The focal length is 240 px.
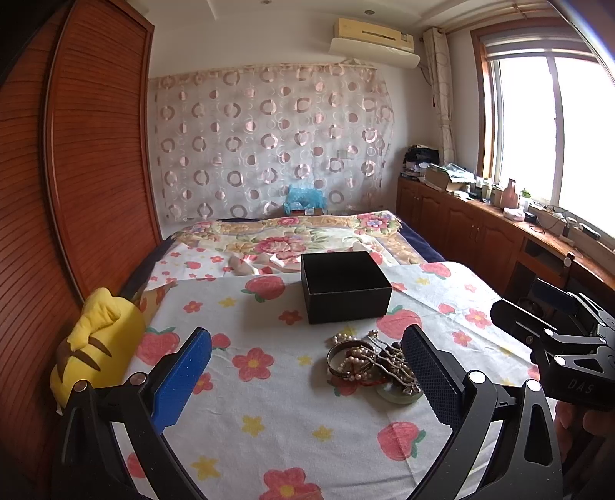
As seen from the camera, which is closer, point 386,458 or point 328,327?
point 386,458

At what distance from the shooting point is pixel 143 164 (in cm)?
95.7

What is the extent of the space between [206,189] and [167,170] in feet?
1.472

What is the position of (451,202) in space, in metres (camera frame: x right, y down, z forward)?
(1.095, -0.448, 1.522)

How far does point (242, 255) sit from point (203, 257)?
0.198 metres

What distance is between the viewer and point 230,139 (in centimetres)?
181.4

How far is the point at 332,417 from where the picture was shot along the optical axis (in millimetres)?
215

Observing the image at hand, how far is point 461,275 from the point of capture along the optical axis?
0.464 meters

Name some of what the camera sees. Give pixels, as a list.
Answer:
- wooden wardrobe [77, 154]
- metal bangle [346, 356]
- yellow plush toy [96, 346]

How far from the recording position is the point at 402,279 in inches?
17.94

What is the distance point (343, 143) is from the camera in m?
1.977

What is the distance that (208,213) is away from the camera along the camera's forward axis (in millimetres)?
2086

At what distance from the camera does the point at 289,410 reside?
0.731ft

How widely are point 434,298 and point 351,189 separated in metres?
1.948

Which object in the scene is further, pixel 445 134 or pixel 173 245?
pixel 445 134

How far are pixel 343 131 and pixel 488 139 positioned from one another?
1.340m

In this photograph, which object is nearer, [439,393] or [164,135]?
[439,393]

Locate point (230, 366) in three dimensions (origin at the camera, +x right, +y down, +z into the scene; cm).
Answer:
(-10.0, 13.6, 27.4)
